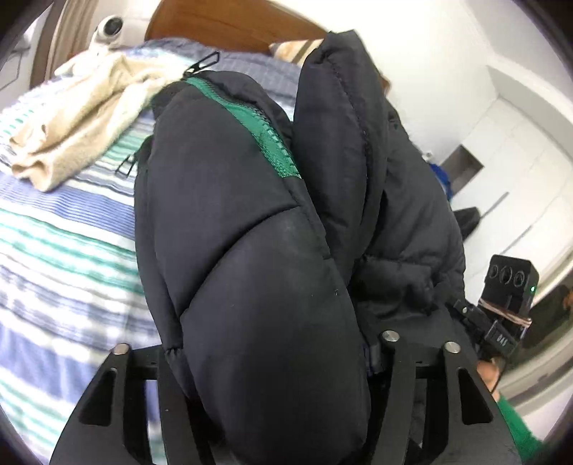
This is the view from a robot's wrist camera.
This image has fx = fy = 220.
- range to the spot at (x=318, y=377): 4.9cm
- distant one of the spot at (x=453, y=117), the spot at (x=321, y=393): The spot at (x=453, y=117)
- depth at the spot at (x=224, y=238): 6.7cm
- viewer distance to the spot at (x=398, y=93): 144.8cm
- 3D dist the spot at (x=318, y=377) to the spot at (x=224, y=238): 4.9cm
